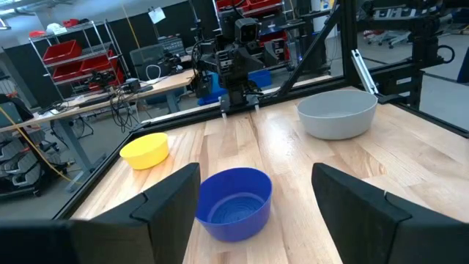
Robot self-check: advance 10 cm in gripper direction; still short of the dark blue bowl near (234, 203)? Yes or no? Yes
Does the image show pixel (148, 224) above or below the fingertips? Below
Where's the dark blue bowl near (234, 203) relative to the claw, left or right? left
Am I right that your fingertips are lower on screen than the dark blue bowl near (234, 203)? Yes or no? No
